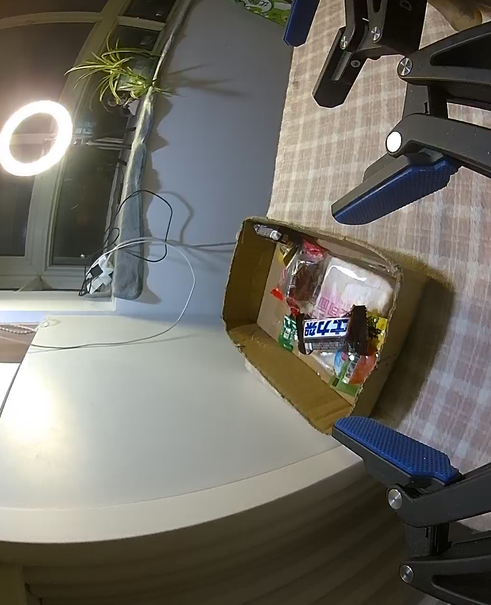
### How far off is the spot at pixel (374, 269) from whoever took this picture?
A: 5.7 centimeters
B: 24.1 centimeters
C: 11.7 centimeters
B

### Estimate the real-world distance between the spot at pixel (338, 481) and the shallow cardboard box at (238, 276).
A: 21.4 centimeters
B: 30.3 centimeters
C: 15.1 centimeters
B

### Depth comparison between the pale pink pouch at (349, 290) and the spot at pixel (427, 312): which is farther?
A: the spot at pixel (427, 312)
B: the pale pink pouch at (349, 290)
B

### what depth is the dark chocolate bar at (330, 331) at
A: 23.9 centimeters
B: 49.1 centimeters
A

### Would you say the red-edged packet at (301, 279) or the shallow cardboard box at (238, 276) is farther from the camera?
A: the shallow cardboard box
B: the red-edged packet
A

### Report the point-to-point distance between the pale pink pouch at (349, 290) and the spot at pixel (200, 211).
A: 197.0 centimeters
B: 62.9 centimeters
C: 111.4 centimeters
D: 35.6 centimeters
B

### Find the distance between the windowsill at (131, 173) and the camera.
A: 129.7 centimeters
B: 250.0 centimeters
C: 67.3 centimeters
C

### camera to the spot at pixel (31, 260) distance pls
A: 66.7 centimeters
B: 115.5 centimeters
B

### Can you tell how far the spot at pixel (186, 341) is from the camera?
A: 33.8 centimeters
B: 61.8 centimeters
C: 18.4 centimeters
B

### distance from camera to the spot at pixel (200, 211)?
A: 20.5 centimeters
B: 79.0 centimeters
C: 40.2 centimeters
B

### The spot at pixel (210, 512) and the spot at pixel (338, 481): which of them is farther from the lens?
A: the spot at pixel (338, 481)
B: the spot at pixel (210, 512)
A

